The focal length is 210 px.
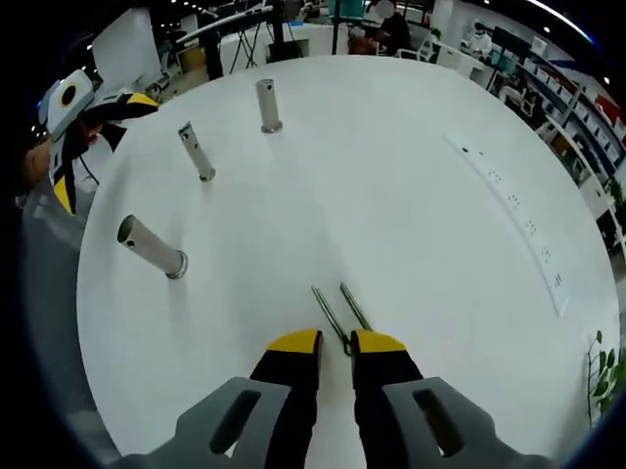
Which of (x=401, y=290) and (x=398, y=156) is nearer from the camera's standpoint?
(x=401, y=290)

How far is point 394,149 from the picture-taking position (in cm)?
20.5

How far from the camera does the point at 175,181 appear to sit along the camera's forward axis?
0.600ft

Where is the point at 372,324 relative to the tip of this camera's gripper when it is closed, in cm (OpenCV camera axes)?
(2.6, -0.5, 0.0)

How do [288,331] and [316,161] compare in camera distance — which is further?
[316,161]

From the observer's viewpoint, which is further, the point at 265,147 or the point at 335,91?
the point at 335,91

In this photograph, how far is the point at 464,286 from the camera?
5.37 inches

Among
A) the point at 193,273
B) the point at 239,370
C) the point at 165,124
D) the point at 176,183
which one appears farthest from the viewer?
the point at 165,124

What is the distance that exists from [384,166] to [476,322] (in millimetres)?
167

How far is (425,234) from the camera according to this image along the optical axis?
0.157 meters

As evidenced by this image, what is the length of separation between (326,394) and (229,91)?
0.469 metres

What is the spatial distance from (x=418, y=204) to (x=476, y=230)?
0.067 meters

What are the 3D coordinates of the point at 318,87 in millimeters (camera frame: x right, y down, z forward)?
(-13, -257, 282)

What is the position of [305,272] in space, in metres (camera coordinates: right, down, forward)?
(-0.014, 0.023, 0.141)

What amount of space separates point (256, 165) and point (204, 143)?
0.103 m

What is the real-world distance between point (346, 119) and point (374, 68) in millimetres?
302

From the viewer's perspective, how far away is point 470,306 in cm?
12.9

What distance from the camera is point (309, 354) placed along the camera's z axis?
0.085 metres

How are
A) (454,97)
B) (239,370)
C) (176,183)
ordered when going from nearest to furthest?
1. (239,370)
2. (176,183)
3. (454,97)

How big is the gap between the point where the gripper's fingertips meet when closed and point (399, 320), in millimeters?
46

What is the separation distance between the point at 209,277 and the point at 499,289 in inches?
9.62

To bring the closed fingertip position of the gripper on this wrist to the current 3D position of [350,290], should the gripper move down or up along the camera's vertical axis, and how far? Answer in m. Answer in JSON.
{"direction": "up", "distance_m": 0.027}

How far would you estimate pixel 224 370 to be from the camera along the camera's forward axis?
0.107 m

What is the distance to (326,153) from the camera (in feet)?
0.645

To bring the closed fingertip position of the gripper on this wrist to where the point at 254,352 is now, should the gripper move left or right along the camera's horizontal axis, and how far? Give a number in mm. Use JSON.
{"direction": "left", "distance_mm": 51}

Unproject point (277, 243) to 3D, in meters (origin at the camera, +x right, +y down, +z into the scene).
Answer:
(-0.036, 0.004, 0.151)

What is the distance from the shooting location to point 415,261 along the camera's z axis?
0.146m
